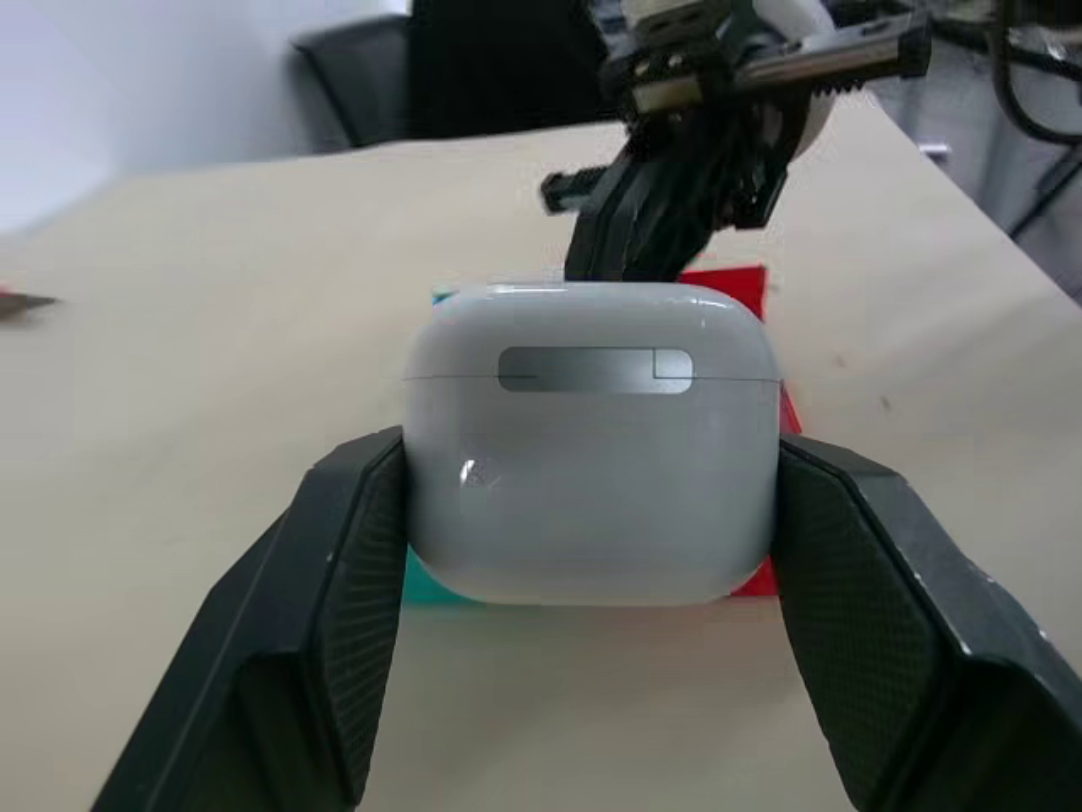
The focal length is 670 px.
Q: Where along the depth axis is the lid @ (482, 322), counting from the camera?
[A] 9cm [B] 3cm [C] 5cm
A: [A] 9cm
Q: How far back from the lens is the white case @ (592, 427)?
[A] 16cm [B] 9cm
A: [B] 9cm
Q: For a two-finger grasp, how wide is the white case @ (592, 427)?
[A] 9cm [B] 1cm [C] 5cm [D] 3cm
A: [C] 5cm
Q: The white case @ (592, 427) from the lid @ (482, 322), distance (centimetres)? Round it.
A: 2cm
